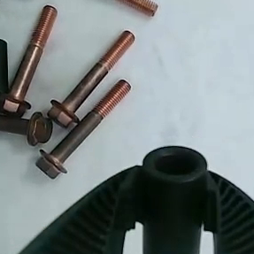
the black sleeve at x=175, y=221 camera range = 12.6 cm
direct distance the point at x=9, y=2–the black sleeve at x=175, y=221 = 20.8 cm
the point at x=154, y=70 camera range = 26.5 cm
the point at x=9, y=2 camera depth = 27.6 cm
